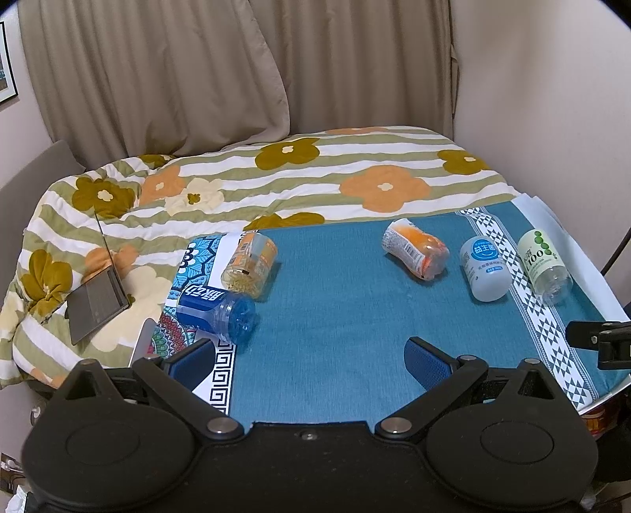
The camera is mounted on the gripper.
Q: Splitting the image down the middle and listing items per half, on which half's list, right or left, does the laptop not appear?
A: Right
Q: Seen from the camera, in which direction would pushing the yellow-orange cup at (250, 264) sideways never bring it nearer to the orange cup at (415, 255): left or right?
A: Left
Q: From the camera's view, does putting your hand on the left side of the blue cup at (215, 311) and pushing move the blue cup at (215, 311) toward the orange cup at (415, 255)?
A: Yes
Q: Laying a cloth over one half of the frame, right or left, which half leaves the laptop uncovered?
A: Right
